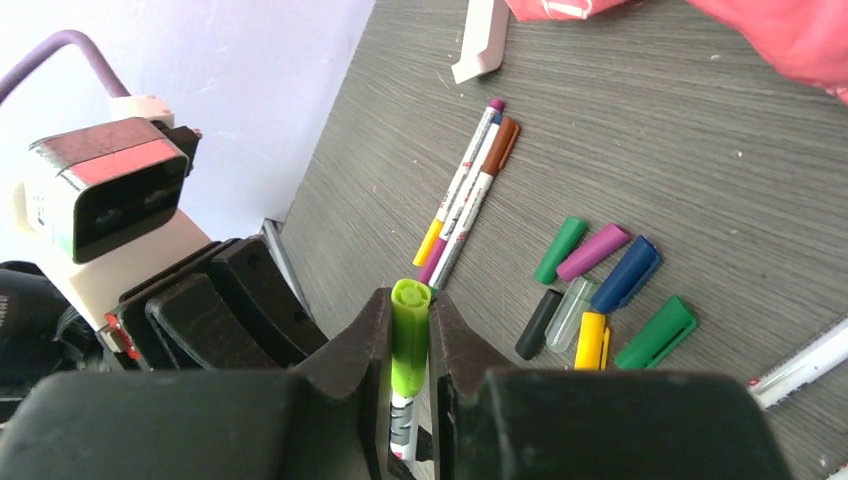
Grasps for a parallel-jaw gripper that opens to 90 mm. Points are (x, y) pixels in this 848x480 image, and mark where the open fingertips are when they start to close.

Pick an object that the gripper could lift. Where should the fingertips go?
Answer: [[451, 171], [486, 237]]

